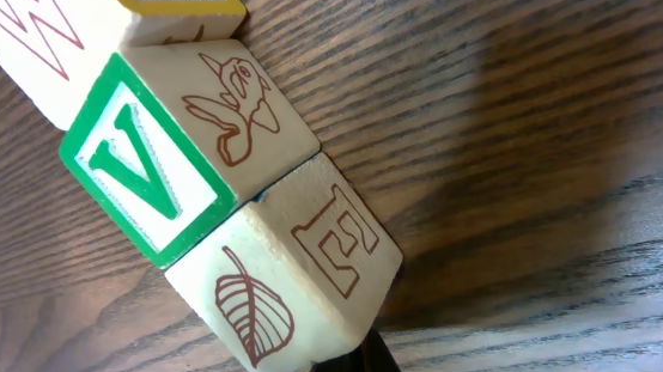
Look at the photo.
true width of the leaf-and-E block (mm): 40
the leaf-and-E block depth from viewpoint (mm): 64
